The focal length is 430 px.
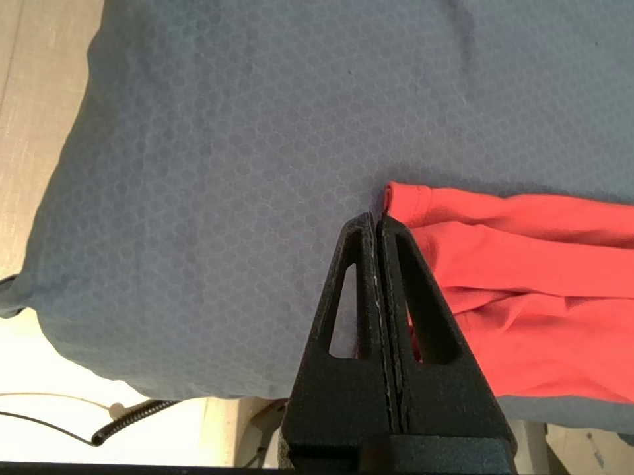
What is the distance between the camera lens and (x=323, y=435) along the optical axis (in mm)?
71

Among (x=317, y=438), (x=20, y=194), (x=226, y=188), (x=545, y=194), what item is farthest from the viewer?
(x=20, y=194)

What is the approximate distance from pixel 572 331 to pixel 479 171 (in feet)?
0.365

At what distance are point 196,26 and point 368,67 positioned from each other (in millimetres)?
90

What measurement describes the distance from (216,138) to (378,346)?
0.160 m

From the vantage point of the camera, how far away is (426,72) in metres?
0.240

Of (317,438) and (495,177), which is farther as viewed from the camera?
(495,177)

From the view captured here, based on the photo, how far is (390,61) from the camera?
23.5 centimetres

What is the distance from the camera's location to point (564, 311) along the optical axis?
0.249 m

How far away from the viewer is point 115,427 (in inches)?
27.97

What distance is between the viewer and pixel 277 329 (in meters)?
0.238

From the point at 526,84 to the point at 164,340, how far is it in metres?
0.258

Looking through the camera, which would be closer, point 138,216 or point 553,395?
point 138,216

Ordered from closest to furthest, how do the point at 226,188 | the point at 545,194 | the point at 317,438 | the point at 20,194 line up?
the point at 317,438, the point at 226,188, the point at 545,194, the point at 20,194

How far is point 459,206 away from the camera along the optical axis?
0.228 m

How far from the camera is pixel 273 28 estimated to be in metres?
0.221

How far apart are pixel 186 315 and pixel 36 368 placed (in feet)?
2.090

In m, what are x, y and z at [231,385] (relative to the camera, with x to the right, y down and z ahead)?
(-0.053, 0.093, 0.270)

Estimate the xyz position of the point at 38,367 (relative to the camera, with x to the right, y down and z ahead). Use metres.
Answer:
(-0.451, 0.212, 0.709)

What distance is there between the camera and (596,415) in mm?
311

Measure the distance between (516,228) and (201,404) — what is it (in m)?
0.675

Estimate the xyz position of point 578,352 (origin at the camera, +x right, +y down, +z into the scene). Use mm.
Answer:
(156, 69, 247)

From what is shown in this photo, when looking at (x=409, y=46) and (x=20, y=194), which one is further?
(x=20, y=194)
